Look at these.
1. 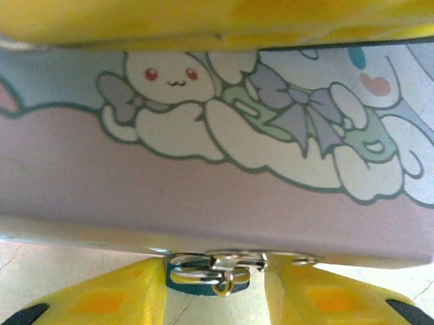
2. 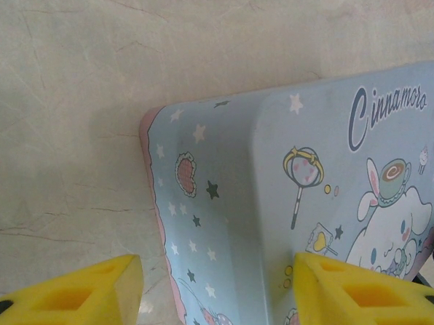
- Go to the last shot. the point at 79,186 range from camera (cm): 12
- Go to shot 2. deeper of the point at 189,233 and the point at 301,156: point at 189,233
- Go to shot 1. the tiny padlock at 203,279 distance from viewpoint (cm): 9
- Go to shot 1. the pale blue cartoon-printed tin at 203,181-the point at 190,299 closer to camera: pale blue cartoon-printed tin at 203,181
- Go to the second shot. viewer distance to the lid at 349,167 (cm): 11
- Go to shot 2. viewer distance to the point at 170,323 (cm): 16
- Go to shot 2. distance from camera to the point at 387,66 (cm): 29
